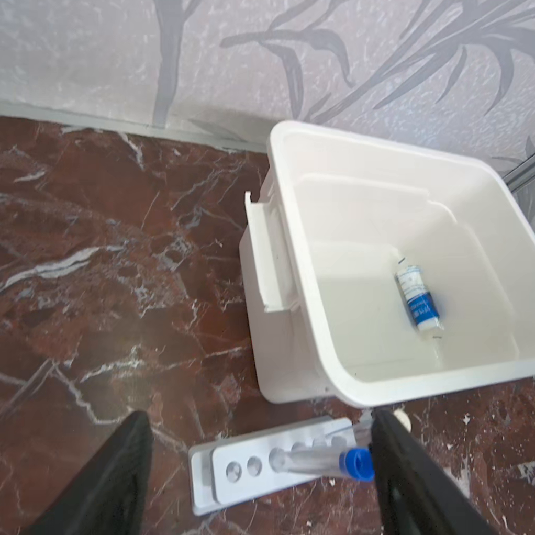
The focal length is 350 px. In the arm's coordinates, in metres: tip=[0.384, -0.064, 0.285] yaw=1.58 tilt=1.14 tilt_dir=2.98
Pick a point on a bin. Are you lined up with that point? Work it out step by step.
Bin: pixel (386, 149)
Spot straight below the gripper: (142, 488)
Error right in the image ≈ 0.184 m
Error up in the image ≈ 0.279 m
Image right, in the arm's axes = (cos(yaw), sin(yaw)) = (cos(1.58), sin(1.58)) = (-0.009, 1.000)
Image up, in the arm's axes = (-sin(yaw), cos(yaw)) = (-1.000, -0.009)
Move = error right · image right + error up · image up = 0.184 · (-0.009, 1.000) + 0.279 · (-1.000, -0.009) = (-0.281, 0.181) m
New position = tip + move = (0.384, -0.064) + (-0.281, 0.181) = (0.103, 0.117) m
Distance to move = √((-0.281)² + 0.181²) = 0.334 m
Lined up (within 0.02 m)? 0.334 ≥ 0.02, so no
